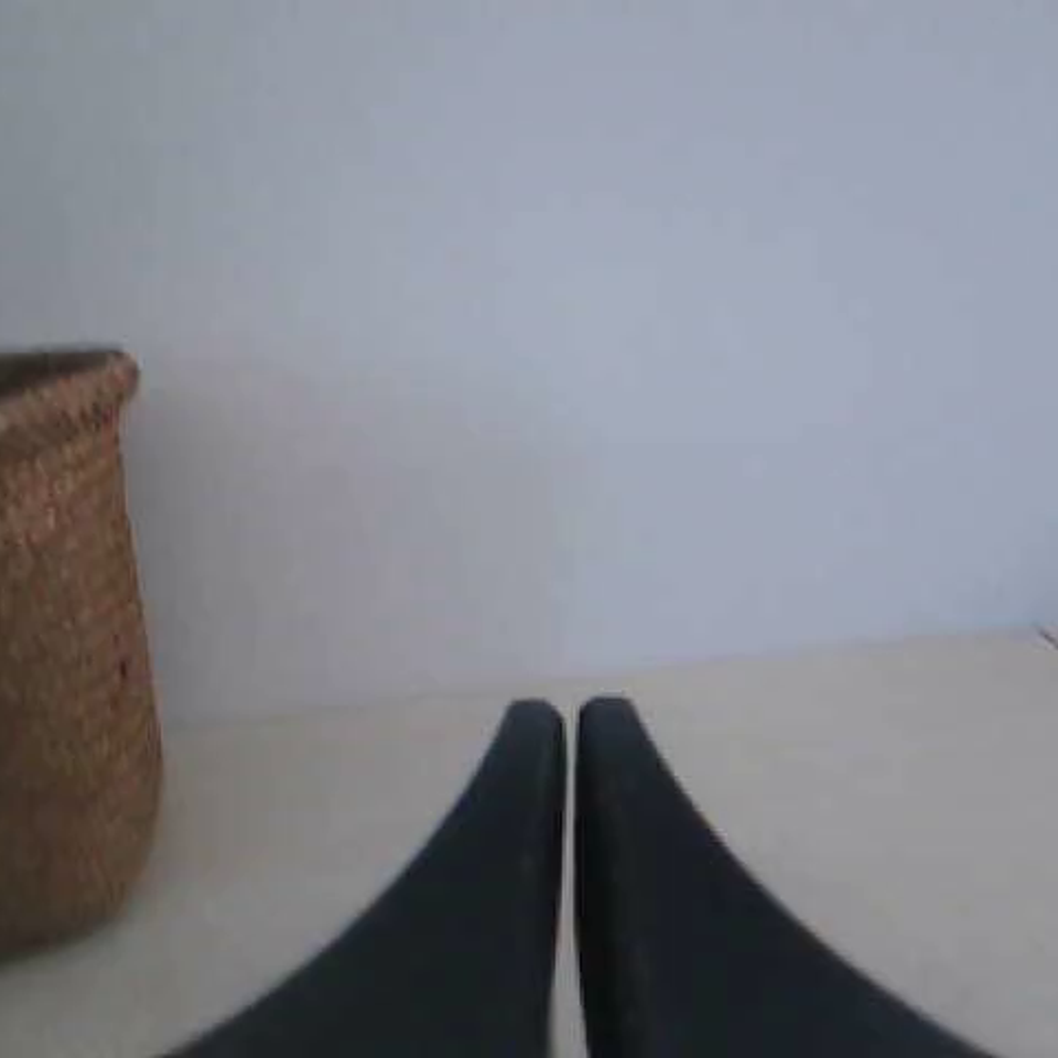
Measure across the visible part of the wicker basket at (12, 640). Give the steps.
Physical span ≈ 30.3 cm
Edge pixels: (22, 353), (22, 953)
Apparent span = 953 - 353 = 600 px
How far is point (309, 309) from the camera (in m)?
0.617
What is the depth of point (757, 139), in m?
0.611
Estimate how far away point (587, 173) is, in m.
0.608
